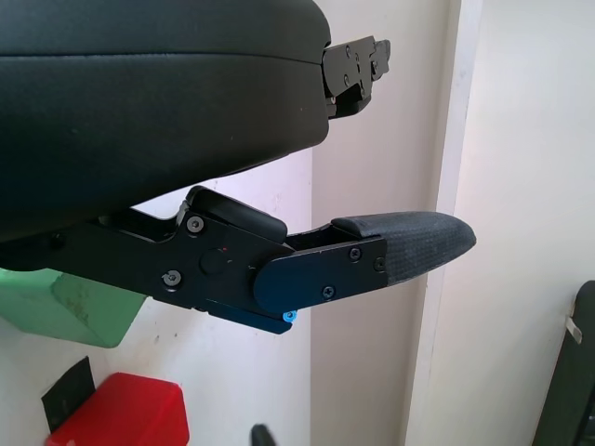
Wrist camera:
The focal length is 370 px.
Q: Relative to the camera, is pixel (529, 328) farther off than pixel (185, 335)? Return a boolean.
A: True
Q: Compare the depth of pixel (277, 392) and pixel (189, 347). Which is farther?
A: Pixel (277, 392).
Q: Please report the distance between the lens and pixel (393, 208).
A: 79.0 cm.
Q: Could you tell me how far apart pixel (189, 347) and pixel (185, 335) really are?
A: 1.4 cm.
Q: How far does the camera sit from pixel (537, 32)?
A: 69.9 cm.
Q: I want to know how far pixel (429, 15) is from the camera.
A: 67.9 cm.
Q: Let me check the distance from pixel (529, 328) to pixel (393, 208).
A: 47.6 cm.
